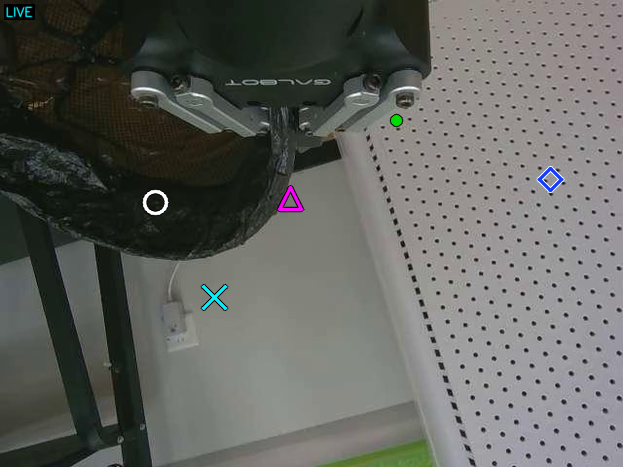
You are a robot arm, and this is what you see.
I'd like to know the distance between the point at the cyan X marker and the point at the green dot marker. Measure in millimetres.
701 millimeters
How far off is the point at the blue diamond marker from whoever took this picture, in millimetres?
426 millimeters
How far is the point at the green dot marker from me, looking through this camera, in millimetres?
465 millimeters
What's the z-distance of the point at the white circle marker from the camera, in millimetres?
291 millimeters
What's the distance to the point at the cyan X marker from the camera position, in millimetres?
987 millimeters
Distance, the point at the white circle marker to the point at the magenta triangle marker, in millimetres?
723 millimeters
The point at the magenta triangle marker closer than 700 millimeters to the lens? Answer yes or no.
no
